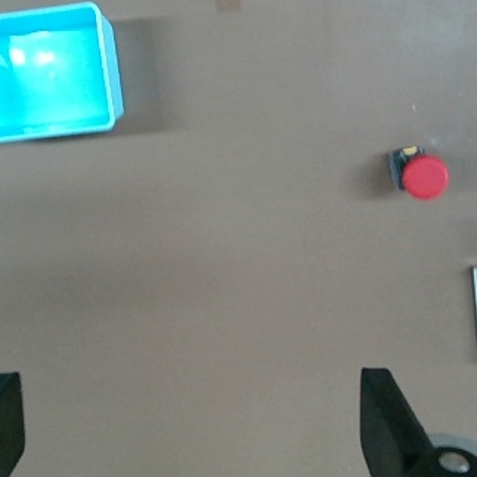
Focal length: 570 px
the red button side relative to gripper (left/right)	Right
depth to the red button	49.0 centimeters
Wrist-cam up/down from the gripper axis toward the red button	Up
